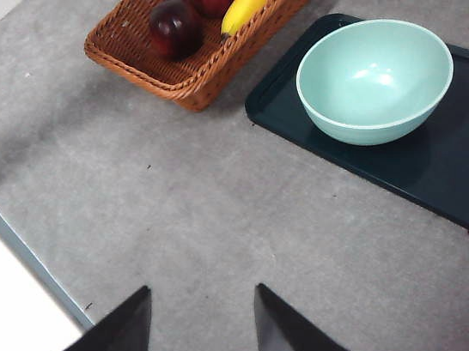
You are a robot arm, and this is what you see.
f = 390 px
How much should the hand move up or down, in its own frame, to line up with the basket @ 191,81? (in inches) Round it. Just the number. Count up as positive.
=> 2
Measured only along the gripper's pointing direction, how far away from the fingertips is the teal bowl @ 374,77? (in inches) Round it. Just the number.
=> 11
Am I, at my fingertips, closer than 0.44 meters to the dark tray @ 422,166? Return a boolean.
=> True
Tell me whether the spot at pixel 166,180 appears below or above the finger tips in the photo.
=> Above
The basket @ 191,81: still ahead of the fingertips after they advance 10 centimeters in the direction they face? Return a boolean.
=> True
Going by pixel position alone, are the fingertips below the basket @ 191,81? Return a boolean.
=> True
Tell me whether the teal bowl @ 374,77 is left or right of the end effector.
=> right
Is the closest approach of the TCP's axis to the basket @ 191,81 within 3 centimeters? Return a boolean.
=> False
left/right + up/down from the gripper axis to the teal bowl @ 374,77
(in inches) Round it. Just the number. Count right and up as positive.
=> (7, 2)
